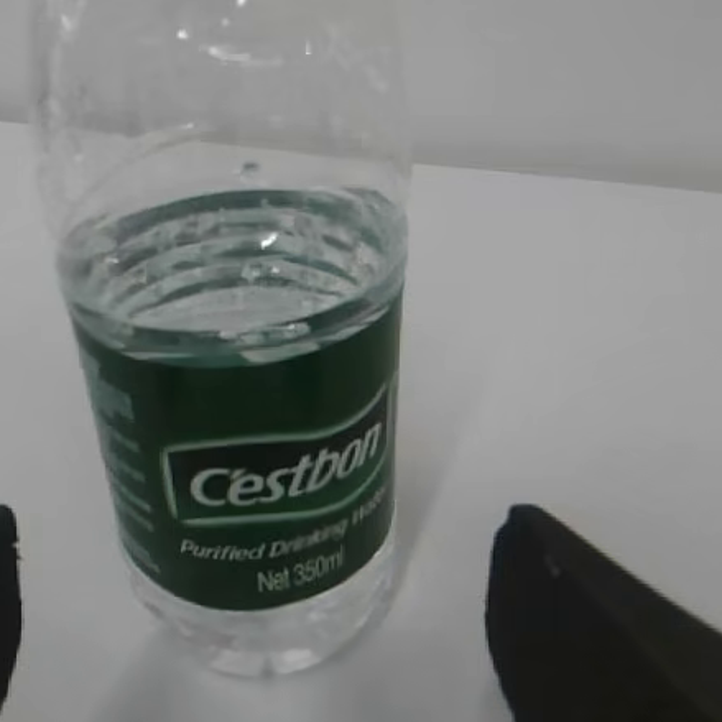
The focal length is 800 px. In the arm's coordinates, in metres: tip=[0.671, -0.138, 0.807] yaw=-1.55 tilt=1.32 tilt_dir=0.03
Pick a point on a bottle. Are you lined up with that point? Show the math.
Bottle: at (236, 413)
Spot straight below the gripper: (260, 715)
Gap right in the image ≈ -0.002 m
Gap up in the image ≈ 0.011 m
Image right, in the arm's axes = (cos(yaw), sin(yaw)) = (cos(-1.55), sin(-1.55)) = (0.021, -1.000)
Image up, in the arm's axes = (-sin(yaw), cos(yaw)) = (1.000, 0.021)
Move = gap right · image right + gap up · image up = -0.002 · (0.021, -1.000) + 0.011 · (1.000, 0.021) = (0.011, 0.002) m
Goal = tip + move = (0.671, -0.138) + (0.011, 0.002) = (0.682, -0.136) m
Length of the move = √(0.011² + 0.002²) = 0.011 m
Lined up (within 0.02 m)? 0.011 < 0.02, so yes
